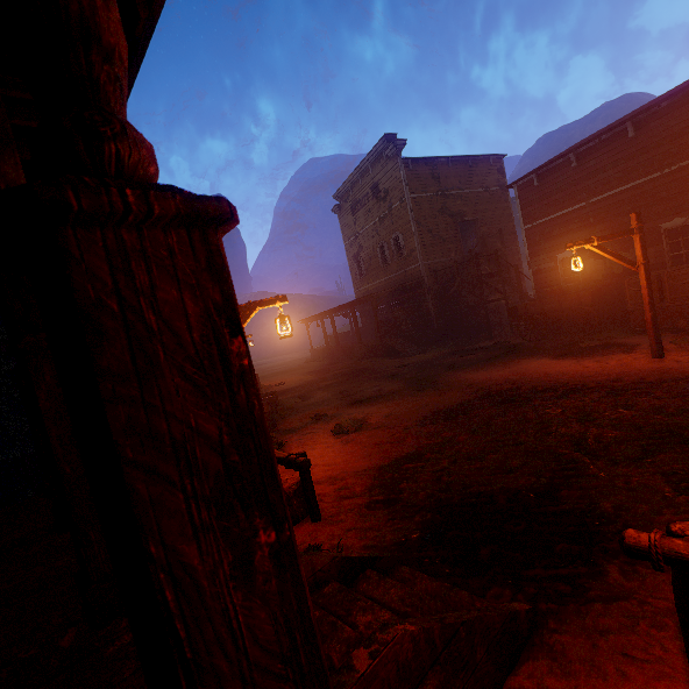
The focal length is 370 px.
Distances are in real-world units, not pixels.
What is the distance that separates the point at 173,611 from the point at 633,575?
3.57 metres

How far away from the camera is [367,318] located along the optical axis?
30731 mm

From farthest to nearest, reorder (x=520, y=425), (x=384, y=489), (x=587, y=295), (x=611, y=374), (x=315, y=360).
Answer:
1. (x=315, y=360)
2. (x=587, y=295)
3. (x=611, y=374)
4. (x=520, y=425)
5. (x=384, y=489)

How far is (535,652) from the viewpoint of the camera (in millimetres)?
2362

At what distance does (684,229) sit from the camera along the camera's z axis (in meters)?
20.2

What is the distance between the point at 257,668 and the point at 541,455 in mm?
5366

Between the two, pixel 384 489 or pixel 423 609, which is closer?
pixel 423 609

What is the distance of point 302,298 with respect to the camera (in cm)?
6942

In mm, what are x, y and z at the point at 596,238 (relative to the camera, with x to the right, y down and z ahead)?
(5772, -2428, 8552)

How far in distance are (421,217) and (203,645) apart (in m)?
24.0

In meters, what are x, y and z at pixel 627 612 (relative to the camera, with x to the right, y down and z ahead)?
(1.95, 1.85, 2.49)

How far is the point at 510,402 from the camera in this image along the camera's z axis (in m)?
7.88

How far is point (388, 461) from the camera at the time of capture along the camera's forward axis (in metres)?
6.10

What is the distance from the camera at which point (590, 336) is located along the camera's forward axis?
13.1 metres

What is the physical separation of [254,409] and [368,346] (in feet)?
71.9

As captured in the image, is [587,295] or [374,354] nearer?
[587,295]

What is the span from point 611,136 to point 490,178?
11473mm

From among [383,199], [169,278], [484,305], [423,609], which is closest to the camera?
[169,278]

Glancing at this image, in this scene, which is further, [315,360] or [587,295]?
[315,360]

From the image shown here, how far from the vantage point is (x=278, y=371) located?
1147 inches

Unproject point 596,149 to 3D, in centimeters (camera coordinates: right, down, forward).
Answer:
(956, -738, 1427)

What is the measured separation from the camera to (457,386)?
10.4m

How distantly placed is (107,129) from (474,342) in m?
20.1
